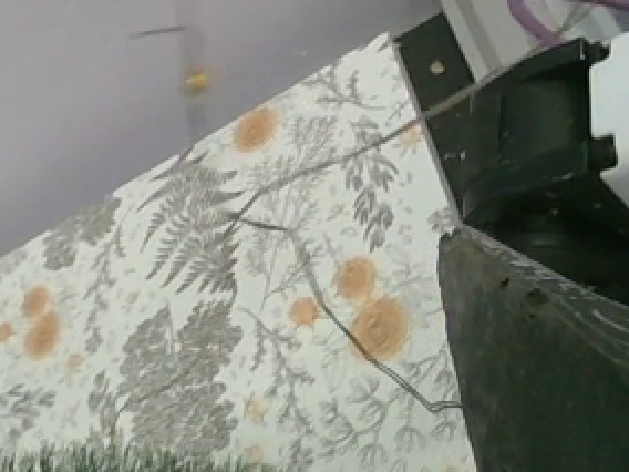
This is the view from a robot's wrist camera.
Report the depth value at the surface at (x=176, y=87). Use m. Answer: Depth: 0.707 m.
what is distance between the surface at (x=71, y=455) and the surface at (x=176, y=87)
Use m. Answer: Best guess: 0.459 m.
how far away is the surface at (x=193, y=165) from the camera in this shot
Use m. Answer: Estimated at 0.689 m.
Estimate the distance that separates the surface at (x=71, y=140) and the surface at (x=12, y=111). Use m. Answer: ~0.059 m
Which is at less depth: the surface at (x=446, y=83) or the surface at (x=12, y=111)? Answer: The surface at (x=446, y=83) is nearer the lens.
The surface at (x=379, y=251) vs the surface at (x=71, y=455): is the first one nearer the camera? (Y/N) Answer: N.
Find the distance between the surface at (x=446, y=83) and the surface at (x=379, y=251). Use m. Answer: It's about 0.136 m.
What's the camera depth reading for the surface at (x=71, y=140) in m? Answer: I'd estimate 0.734 m.
